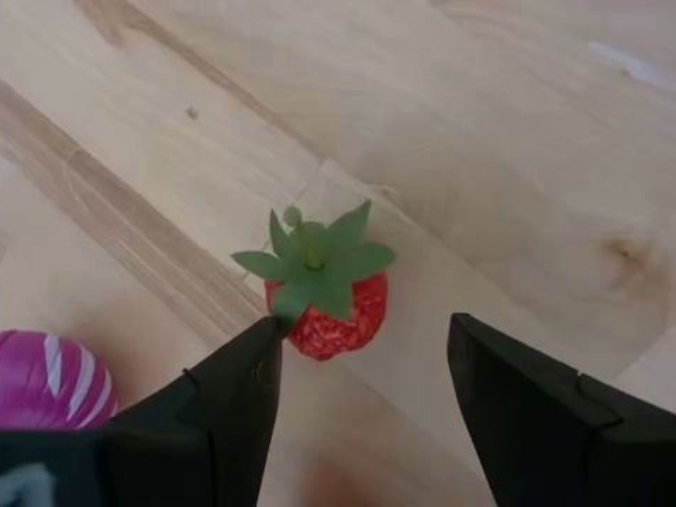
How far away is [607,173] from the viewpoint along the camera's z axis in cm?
11.3

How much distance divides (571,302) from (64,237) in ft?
0.529

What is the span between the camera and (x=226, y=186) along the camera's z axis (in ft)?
0.453

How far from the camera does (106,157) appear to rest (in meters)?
0.147

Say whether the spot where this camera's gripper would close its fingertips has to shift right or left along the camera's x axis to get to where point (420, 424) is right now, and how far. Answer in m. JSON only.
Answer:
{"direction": "right", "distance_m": 0.018}

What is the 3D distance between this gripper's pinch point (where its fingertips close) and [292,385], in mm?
45

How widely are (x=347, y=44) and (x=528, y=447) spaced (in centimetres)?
10.4

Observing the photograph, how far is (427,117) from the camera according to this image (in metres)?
0.121

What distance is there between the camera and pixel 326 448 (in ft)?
0.471

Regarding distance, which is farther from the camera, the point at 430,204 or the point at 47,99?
the point at 47,99

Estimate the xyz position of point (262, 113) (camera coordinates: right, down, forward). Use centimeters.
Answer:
(-2.2, -4.0, 13.1)

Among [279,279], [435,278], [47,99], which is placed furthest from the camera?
[47,99]

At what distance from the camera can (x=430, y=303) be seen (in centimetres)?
12.8

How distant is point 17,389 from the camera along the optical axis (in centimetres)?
12.4

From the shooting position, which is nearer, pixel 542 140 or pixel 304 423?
pixel 542 140

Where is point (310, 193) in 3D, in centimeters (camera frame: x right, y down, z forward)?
(-0.8, -1.7, 13.2)

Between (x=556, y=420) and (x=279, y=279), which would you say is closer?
(x=556, y=420)

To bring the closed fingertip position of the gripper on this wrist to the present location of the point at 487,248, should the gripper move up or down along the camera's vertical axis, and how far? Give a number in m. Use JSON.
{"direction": "up", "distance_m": 0.021}

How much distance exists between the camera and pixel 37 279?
0.531ft

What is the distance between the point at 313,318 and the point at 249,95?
70 mm

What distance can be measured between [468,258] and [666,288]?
0.154ft

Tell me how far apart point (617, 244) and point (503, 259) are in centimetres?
2.7

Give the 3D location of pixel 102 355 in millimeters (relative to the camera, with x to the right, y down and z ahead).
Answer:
(-84, 37, 159)

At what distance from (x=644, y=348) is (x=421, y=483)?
72mm

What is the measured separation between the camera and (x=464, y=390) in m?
0.097

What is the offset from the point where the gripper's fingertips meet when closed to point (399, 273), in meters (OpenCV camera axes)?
(0.011, -0.014, 0.020)

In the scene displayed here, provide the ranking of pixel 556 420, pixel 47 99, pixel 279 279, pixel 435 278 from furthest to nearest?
pixel 47 99, pixel 435 278, pixel 279 279, pixel 556 420
